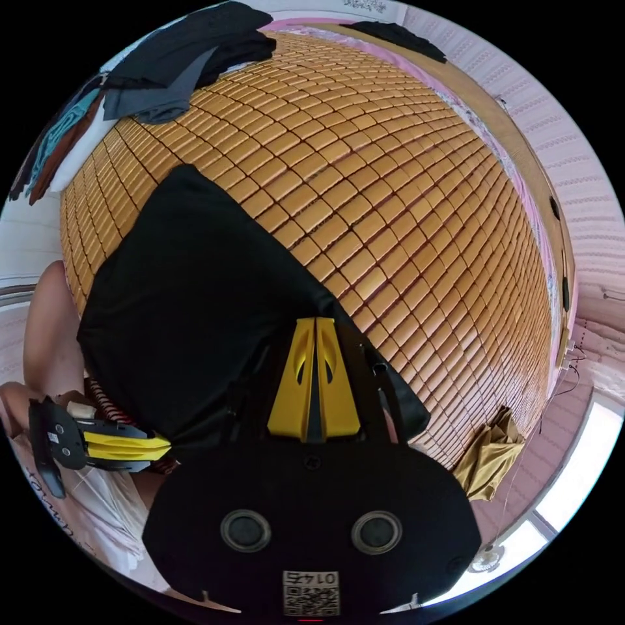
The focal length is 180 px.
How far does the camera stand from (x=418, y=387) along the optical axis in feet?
0.625
